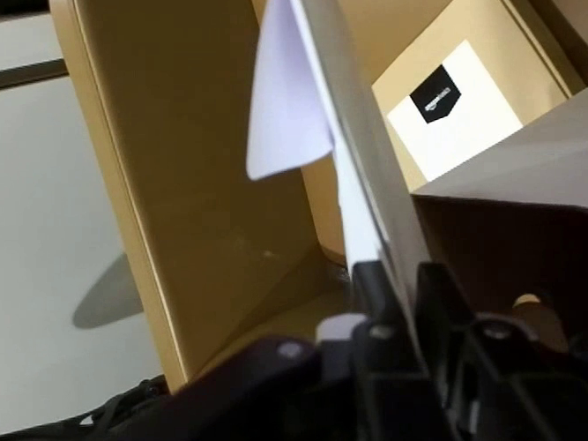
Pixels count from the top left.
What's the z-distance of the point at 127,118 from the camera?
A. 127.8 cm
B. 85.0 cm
B
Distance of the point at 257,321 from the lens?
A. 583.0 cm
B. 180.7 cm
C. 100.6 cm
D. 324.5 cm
C
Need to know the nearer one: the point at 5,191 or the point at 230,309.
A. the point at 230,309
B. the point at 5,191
A
